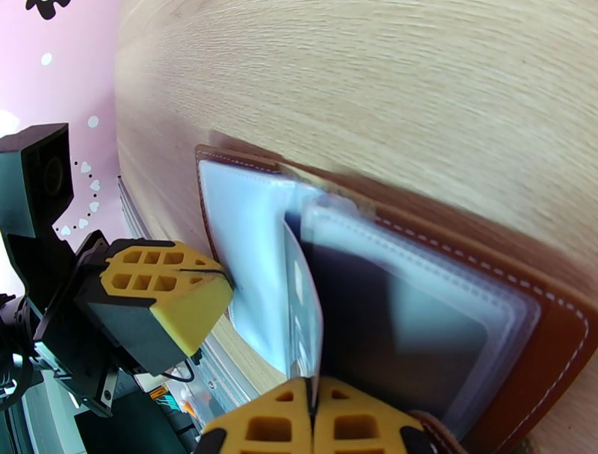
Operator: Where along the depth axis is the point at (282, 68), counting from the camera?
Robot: 8.8 cm
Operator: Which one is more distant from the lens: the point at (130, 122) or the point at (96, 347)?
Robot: the point at (130, 122)
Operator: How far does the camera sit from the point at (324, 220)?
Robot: 8.6 cm
